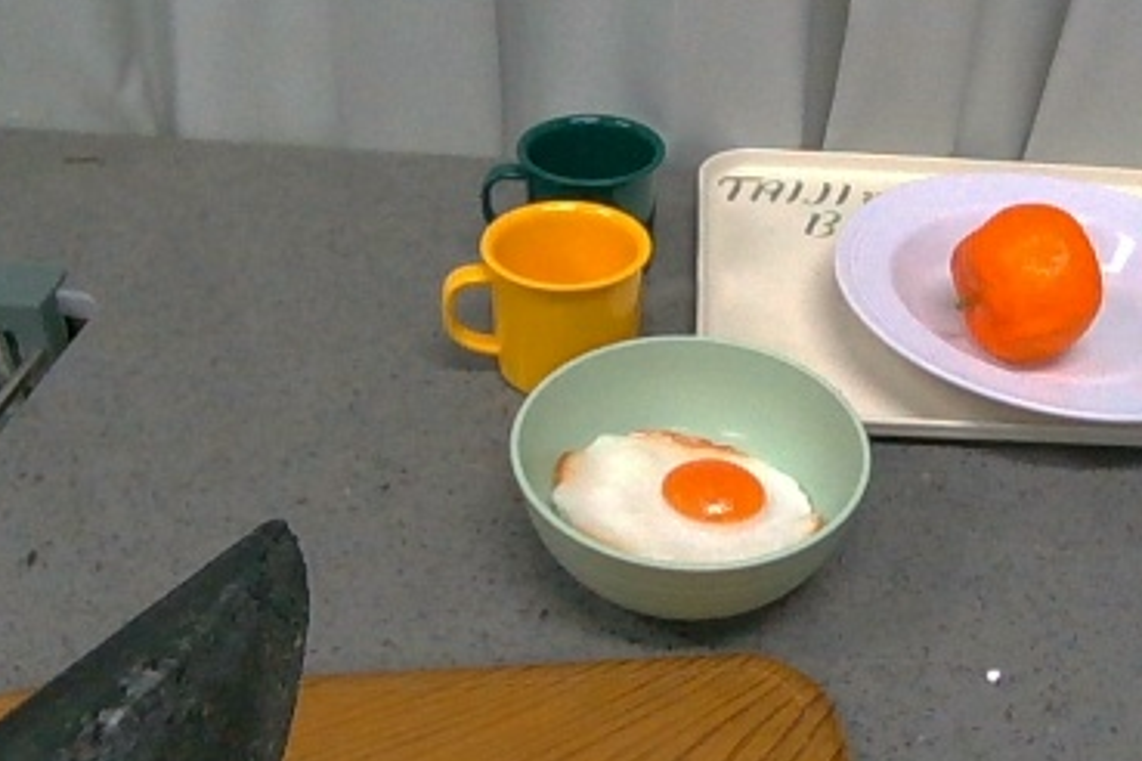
viewer distance to the orange = 57.2 cm
the orange width, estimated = 6.4 cm
